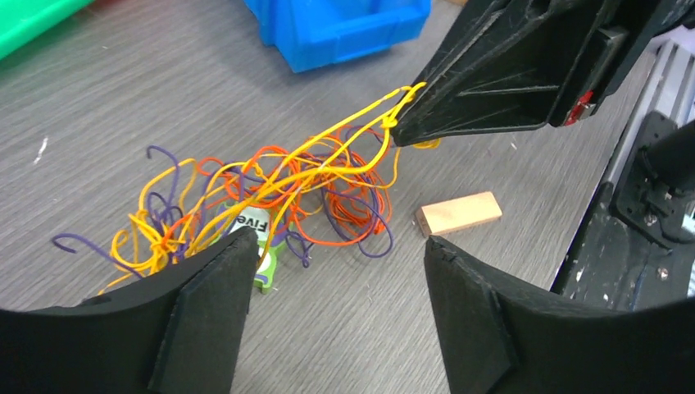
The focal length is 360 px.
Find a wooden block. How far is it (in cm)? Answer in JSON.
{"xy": [452, 215], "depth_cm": 30.0}
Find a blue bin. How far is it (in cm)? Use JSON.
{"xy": [324, 32], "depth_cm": 30.6}
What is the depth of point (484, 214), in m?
0.308
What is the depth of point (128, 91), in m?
0.300
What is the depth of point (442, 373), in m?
0.254
